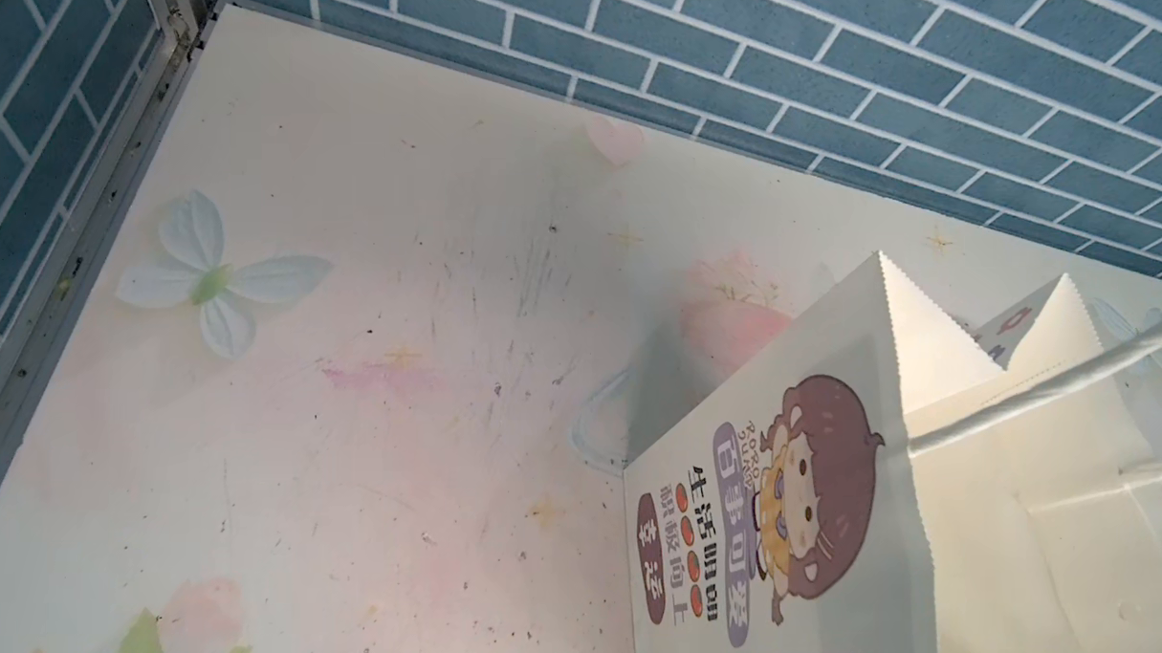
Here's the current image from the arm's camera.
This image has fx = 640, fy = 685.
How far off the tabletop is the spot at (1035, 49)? roughly 17.1 cm
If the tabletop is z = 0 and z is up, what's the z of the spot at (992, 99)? roughly 12.0 cm
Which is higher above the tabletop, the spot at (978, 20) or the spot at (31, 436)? the spot at (978, 20)
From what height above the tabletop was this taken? roughly 42.8 cm
